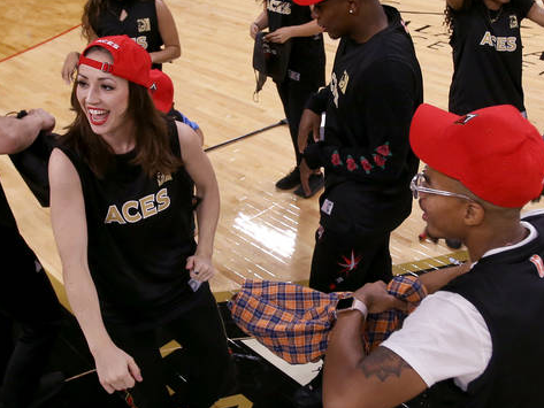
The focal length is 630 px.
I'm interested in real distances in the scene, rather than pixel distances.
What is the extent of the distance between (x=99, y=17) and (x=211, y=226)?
2196 mm

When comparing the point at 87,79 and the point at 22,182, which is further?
the point at 22,182

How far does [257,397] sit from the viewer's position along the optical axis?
3031 mm

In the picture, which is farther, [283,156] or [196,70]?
[196,70]

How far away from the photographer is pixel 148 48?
4.16m

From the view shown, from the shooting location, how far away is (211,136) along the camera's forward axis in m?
5.53

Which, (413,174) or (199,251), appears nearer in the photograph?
(199,251)

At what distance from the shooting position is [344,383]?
1.45 meters

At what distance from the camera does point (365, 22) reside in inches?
104

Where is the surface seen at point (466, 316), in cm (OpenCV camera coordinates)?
(41, 24, 140)

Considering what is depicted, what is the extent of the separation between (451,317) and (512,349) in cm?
14

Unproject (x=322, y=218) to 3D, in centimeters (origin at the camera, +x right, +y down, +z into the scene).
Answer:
(21, 7, 283)

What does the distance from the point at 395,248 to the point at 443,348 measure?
9.19 feet

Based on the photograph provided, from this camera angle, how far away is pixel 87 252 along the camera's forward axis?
216 centimetres

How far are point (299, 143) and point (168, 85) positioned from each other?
1053 mm

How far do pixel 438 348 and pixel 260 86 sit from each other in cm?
324

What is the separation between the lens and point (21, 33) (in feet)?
26.6

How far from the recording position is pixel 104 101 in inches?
78.4

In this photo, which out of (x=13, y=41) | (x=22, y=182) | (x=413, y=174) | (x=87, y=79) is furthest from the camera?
(x=13, y=41)

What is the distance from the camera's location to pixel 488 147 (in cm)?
146

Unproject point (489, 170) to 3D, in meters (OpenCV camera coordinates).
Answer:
(0.47, -0.07, 1.45)

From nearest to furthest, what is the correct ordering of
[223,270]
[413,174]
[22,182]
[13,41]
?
[413,174]
[223,270]
[22,182]
[13,41]

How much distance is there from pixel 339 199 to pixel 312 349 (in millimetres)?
1122
